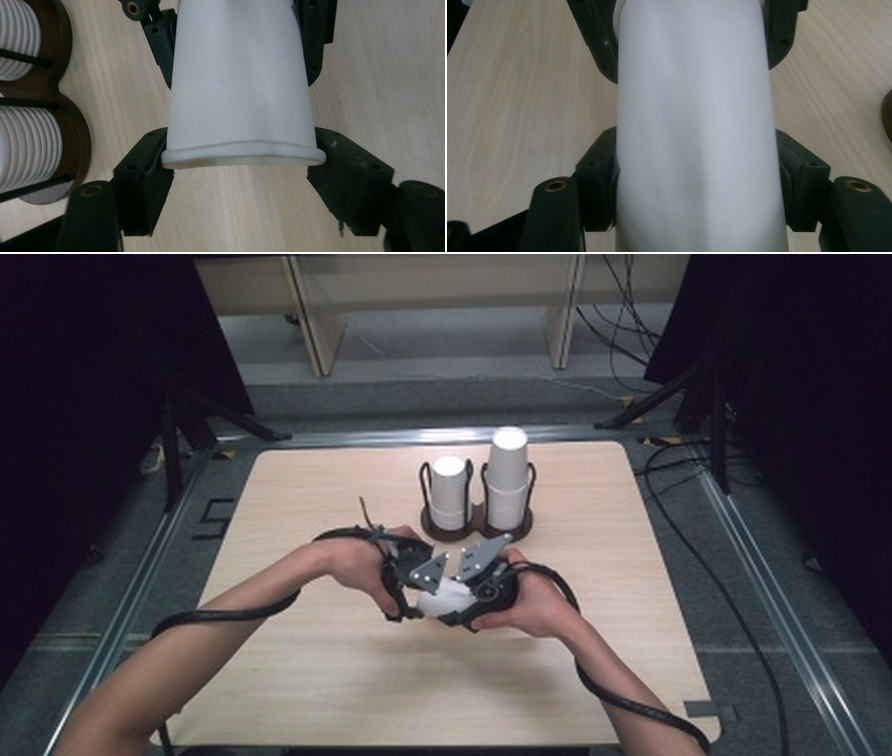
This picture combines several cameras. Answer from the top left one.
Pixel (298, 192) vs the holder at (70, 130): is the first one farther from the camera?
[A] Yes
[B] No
[B]
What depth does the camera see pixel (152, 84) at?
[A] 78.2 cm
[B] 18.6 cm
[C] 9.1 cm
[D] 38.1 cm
[B]
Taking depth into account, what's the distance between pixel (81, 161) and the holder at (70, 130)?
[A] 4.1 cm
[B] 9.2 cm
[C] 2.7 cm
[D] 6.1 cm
[C]
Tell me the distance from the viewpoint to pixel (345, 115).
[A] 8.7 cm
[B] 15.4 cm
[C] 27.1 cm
[B]
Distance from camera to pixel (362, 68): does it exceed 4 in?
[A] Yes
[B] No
[A]
